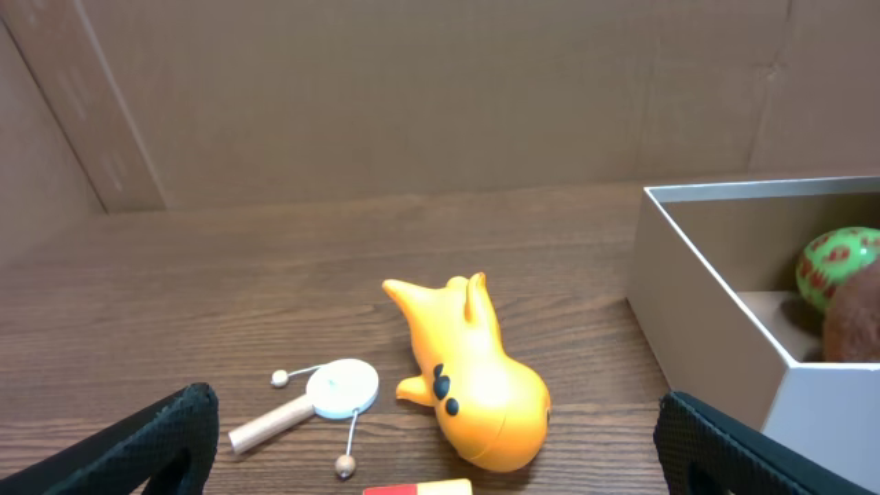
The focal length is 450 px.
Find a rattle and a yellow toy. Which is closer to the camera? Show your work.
Rattle: pixel (344, 382), depth ≈ 31.2 cm
Yellow toy: pixel (484, 391), depth ≈ 23.6 cm
Compare the depths: 23.6 < 31.2
Closer to the camera: yellow toy
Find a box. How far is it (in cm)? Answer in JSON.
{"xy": [725, 233], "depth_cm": 34.5}
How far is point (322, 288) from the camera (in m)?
0.437
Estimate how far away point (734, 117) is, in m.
0.554
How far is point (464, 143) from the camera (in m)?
0.576
